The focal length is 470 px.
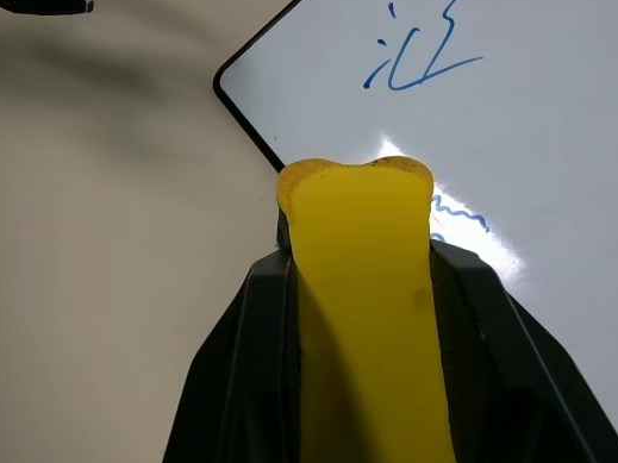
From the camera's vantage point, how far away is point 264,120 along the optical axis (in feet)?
0.80

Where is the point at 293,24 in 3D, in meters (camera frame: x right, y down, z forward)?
(-0.009, -0.116, 0.259)

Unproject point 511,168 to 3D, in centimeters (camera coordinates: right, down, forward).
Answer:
(8.0, -2.5, 18.5)

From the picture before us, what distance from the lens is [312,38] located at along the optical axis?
0.818 feet

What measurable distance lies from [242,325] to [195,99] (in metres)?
0.22

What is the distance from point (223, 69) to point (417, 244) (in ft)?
0.69

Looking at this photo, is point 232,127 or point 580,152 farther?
point 232,127

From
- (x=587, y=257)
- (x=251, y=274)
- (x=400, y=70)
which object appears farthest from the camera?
(x=400, y=70)

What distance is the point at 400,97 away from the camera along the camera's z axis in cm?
21.6

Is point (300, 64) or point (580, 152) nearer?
point (580, 152)

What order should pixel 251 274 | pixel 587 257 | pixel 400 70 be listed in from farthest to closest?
pixel 400 70 → pixel 587 257 → pixel 251 274

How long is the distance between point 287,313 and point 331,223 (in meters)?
0.02

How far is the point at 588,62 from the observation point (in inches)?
7.31

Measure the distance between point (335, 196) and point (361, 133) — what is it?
131 millimetres

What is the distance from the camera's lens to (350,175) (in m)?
0.10

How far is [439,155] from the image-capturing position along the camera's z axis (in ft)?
0.65

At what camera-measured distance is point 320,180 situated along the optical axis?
96 millimetres

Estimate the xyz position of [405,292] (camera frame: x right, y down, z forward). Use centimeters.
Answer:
(1.8, 1.1, 8.9)

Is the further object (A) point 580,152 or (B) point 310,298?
(A) point 580,152

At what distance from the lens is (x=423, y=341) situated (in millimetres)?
87

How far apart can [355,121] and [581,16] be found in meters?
0.10

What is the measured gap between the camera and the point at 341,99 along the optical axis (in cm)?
22.8

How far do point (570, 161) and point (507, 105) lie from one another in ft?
0.12
